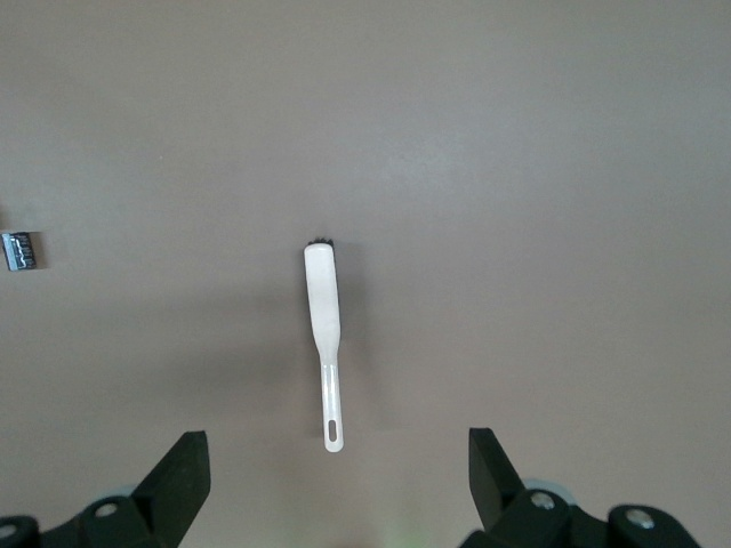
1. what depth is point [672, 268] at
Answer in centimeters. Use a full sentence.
The distance from the camera to point [672, 268] is 63.2 cm.
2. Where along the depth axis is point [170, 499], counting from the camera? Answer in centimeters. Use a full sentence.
Relative to the camera, point [170, 499] sits at a depth of 12.0 cm.
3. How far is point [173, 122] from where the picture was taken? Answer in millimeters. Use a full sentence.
The depth of point [173, 122] is 597 mm.
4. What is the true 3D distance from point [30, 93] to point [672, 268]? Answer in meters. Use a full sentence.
The vector from point [30, 93] to point [672, 268] has a length of 0.925 m.
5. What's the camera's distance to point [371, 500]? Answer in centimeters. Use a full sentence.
In camera coordinates, point [371, 500] has a depth of 68.7 cm.
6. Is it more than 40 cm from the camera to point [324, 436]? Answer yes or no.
Yes.
